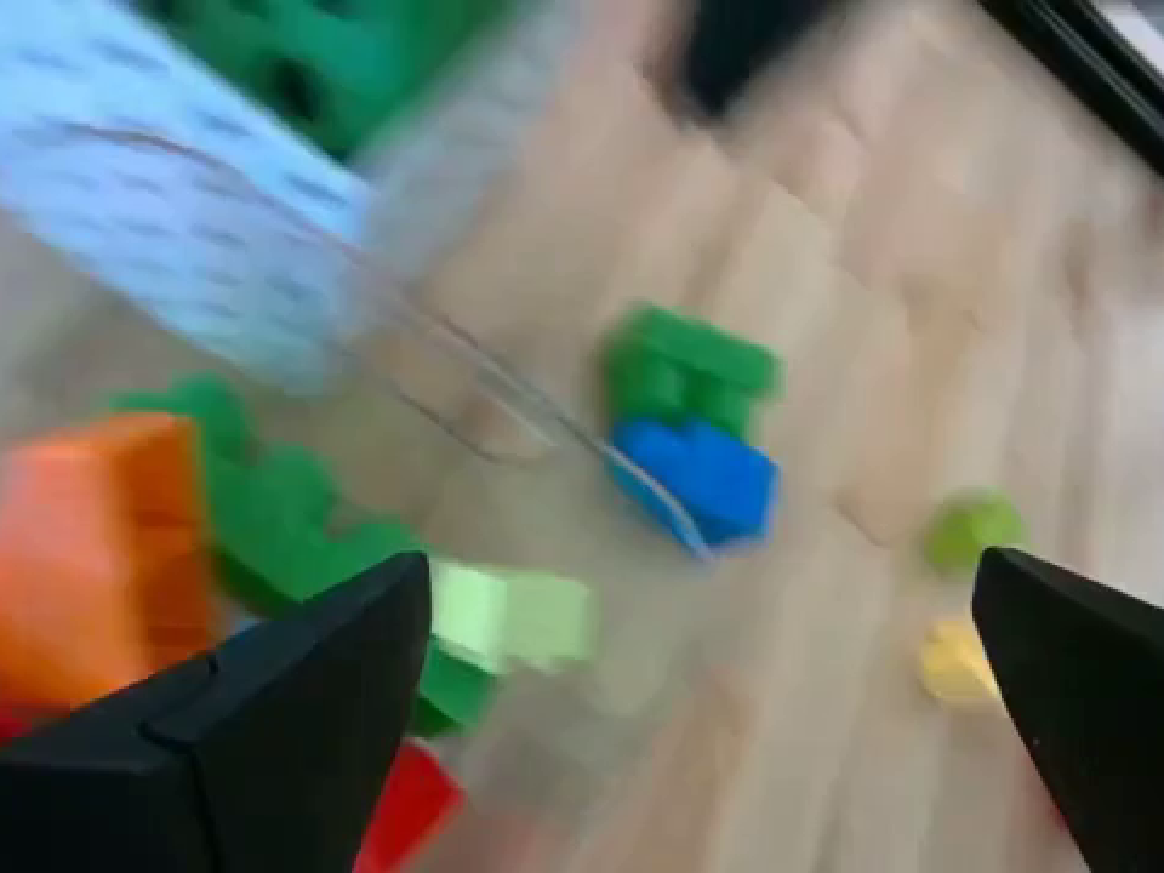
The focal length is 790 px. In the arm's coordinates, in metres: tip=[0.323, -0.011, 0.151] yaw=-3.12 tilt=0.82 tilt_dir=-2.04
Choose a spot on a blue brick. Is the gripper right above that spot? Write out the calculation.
Blue brick: pixel (716, 474)
Where the gripper would land: (493, 651)
Error right in the image ≈ 0.088 m
Error up in the image ≈ 0.069 m
Image right, in the arm's axes = (cos(yaw), sin(yaw)) = (cos(-3.12), sin(-3.12)) = (-1.000, -0.022)
Image up, in the arm's axes = (-sin(yaw), cos(yaw)) = (0.022, -1.000)
Move = error right · image right + error up · image up = 0.088 · (-1.000, -0.022) + 0.069 · (0.022, -1.000) = (-0.086, -0.071) m
New position = tip + move = (0.323, -0.011) + (-0.086, -0.071) = (0.237, -0.082) m
Length of the move = √((-0.086)² + (-0.071)²) = 0.112 m
Lined up (within 0.02 m)? 0.112 ≥ 0.02, so no
